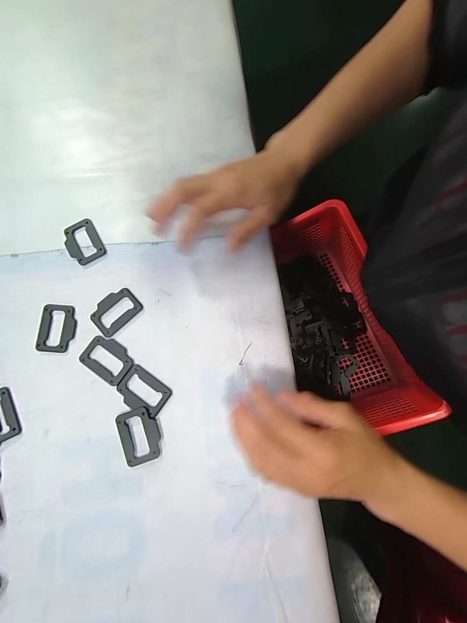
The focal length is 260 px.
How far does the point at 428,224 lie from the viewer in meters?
0.189

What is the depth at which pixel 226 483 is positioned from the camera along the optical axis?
0.254 meters

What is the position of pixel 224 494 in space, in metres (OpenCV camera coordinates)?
(-0.009, 0.179, 0.252)

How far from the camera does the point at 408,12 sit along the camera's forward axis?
0.794ft

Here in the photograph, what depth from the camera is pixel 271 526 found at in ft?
0.801

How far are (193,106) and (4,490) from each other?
18.95 inches

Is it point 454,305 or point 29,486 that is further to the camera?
point 29,486

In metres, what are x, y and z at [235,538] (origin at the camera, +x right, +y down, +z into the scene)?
(0.002, 0.214, 0.244)

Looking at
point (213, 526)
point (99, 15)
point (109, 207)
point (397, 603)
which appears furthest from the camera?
point (397, 603)

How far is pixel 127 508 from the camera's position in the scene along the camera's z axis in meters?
0.252

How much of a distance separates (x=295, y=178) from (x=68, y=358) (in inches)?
11.71

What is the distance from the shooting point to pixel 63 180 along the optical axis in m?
0.321

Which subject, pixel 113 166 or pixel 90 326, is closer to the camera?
pixel 90 326

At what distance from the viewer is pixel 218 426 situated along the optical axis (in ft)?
0.857

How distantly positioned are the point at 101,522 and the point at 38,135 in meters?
0.452

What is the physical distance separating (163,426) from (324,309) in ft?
0.991

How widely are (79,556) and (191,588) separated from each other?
11.0cm

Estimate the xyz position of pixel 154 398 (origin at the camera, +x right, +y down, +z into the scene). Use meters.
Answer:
(-0.081, 0.090, 0.266)

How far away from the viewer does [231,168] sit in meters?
0.241

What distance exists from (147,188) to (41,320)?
0.632ft

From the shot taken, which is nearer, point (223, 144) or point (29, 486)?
point (29, 486)

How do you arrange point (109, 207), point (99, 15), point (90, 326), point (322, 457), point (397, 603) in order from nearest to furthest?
point (322, 457) < point (90, 326) < point (109, 207) < point (99, 15) < point (397, 603)

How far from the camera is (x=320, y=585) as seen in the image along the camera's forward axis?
0.779 feet
